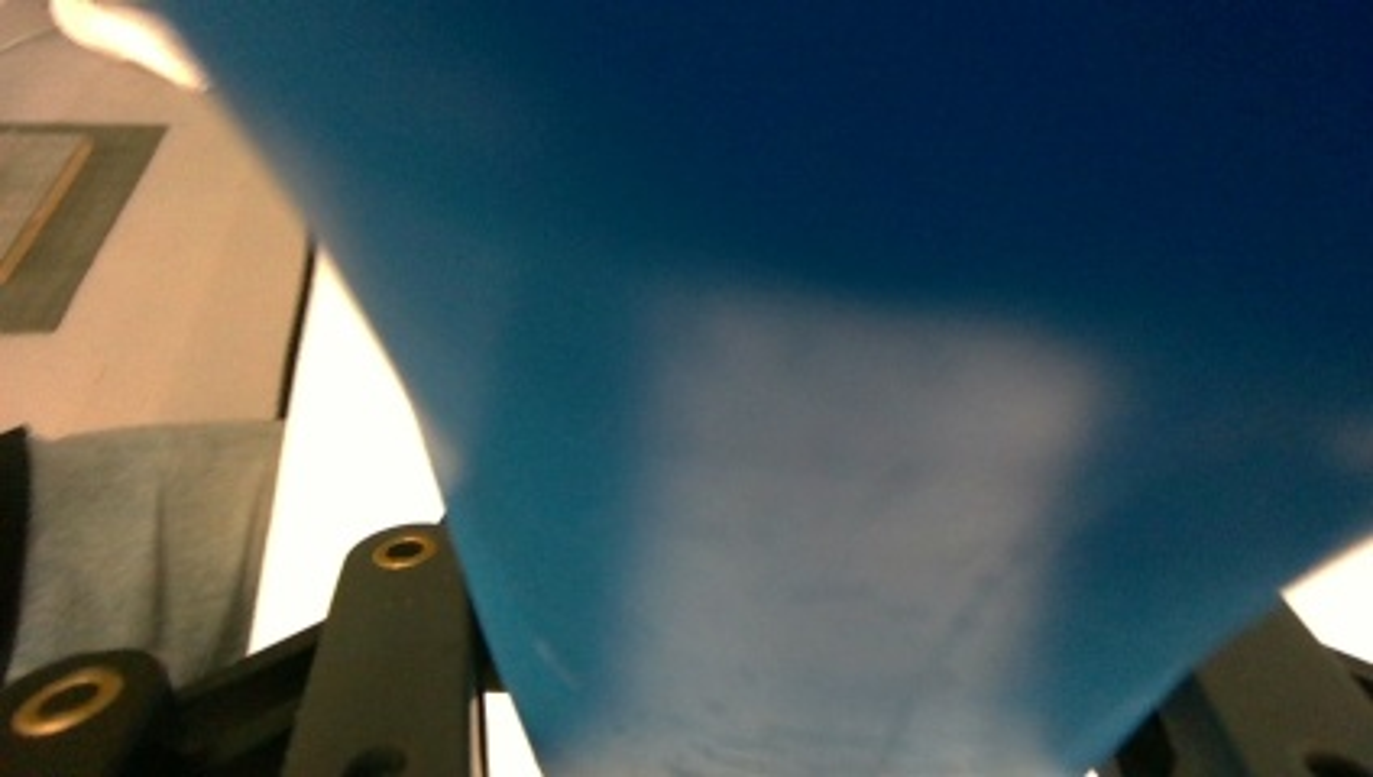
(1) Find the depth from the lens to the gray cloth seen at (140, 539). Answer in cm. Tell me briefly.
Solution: Estimated at 39.4 centimetres.
